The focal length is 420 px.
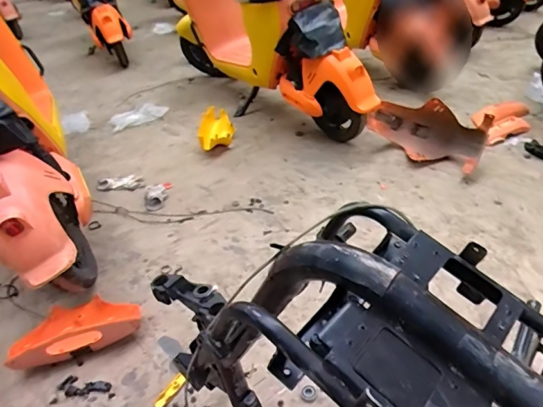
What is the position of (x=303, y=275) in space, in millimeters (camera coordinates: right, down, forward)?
(34, 78, 454)

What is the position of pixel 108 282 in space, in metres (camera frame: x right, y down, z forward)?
(-0.449, 0.218, 1.154)

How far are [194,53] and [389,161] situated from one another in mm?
1434

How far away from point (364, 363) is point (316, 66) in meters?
1.394

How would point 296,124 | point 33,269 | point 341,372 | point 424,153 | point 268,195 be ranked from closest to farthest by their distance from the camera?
point 341,372, point 33,269, point 268,195, point 424,153, point 296,124

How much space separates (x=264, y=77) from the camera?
1.908 m

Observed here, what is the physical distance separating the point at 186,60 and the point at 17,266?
1907 mm

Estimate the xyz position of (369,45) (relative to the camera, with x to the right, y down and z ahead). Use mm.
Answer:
(546, -879, 2340)

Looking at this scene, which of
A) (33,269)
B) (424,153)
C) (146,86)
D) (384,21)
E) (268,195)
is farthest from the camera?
(384,21)

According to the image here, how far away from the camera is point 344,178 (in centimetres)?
159.0

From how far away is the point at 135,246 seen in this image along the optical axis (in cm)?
127.7

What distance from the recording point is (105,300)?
1.090 m

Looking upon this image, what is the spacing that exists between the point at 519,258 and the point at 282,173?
2.752 feet

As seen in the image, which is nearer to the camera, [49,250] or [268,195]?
[49,250]

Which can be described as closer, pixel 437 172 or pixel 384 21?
pixel 437 172

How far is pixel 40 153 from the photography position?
1.029 metres

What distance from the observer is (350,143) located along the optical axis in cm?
177.6

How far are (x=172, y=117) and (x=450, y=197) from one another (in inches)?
47.84

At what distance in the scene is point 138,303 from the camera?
1109 mm

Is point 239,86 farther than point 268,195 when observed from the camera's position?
Yes

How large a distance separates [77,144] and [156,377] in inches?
42.21

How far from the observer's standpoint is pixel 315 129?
1.878 meters

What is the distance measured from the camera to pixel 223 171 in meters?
1.616
